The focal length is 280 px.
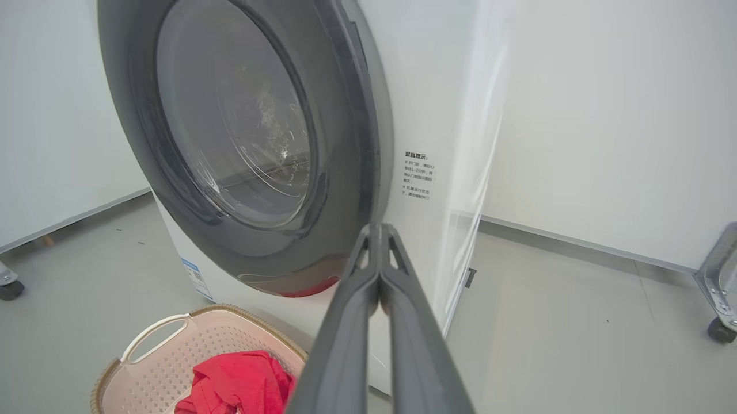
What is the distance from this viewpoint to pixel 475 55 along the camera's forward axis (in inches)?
8.32

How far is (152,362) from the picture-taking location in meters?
0.450

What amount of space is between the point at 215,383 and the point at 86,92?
854 millimetres

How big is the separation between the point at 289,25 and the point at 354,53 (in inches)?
2.36

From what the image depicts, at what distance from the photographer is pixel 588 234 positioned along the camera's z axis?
793 mm

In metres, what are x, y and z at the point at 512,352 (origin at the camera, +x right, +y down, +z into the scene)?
(0.308, 0.309, 0.577)

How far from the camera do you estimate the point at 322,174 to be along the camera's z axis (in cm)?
27.7

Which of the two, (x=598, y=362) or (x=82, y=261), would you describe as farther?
(x=82, y=261)

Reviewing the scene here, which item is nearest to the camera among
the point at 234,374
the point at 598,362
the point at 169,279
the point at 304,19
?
the point at 304,19

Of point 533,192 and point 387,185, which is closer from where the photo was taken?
point 387,185

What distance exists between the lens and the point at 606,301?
0.692m

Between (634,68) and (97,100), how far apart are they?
4.482ft

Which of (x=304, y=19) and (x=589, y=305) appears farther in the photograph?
(x=589, y=305)

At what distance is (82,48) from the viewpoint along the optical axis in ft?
2.335

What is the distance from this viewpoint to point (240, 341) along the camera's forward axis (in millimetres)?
526

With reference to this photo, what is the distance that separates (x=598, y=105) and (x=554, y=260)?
0.447 meters

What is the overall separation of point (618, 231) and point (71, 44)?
1547mm

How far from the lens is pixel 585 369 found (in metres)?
0.538

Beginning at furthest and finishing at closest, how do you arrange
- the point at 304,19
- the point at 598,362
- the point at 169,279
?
the point at 169,279 → the point at 598,362 → the point at 304,19

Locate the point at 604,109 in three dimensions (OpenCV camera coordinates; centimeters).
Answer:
(57.6, -22.9, 65.4)

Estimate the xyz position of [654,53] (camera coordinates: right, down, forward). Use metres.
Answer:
(0.625, -0.326, 0.567)

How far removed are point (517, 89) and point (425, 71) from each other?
0.637 meters

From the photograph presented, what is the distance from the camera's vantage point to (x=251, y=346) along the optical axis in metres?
0.515
